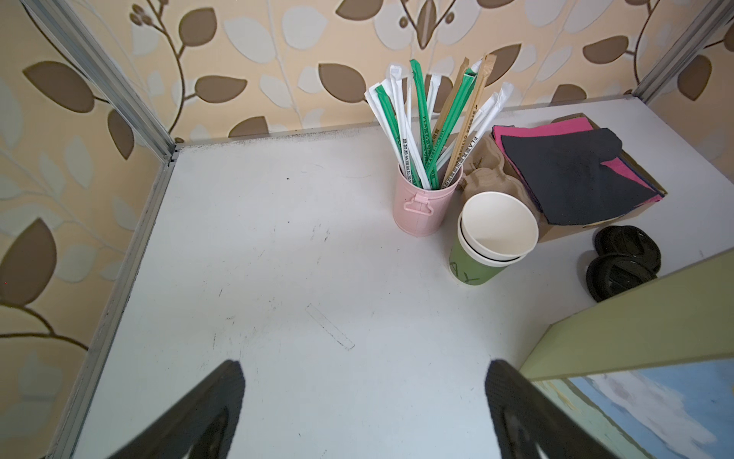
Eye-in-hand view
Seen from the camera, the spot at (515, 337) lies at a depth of 361 mm.
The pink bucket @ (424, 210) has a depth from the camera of 391 mm.
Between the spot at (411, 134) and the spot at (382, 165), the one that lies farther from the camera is the spot at (382, 165).
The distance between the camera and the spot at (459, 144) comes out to 358 mm.
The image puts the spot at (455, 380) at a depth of 337 mm.
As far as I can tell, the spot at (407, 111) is 359 mm from the camera.
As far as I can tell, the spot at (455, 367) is 345 mm from the camera.
